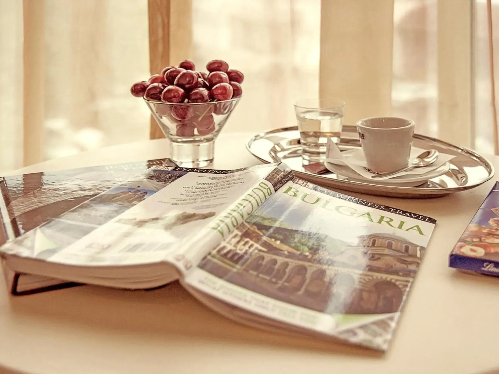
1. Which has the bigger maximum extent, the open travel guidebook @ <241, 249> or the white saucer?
The open travel guidebook
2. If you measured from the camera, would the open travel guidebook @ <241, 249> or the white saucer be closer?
The open travel guidebook
